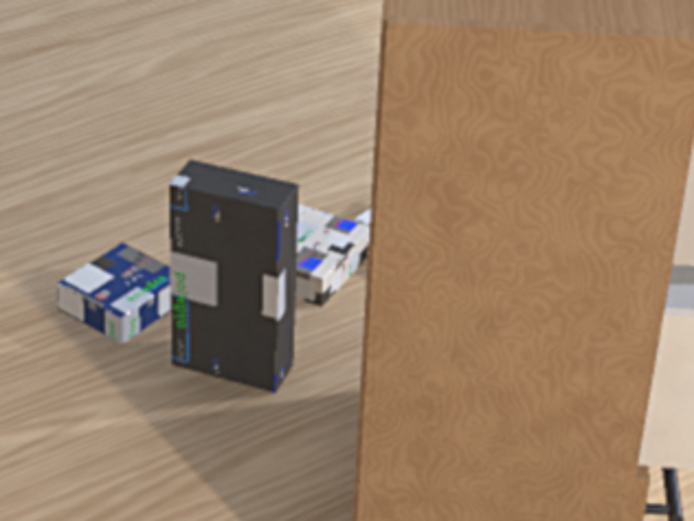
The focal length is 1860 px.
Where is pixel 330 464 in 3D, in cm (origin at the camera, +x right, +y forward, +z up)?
(-1.3, 144.8, -15.8)

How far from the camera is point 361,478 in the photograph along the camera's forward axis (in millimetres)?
1217

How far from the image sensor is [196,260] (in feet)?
4.813

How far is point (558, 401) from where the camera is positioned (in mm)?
1170

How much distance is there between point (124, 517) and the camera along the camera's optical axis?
138.8cm

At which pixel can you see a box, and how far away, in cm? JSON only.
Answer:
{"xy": [233, 273], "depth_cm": 146.1}

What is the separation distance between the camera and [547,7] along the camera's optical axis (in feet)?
3.431

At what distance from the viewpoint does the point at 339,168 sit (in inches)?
70.79

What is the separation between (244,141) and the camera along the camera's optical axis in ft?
6.007

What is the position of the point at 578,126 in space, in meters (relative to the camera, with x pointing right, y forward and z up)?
(0.129, 1.056, 0.075)

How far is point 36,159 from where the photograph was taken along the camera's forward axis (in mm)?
1790
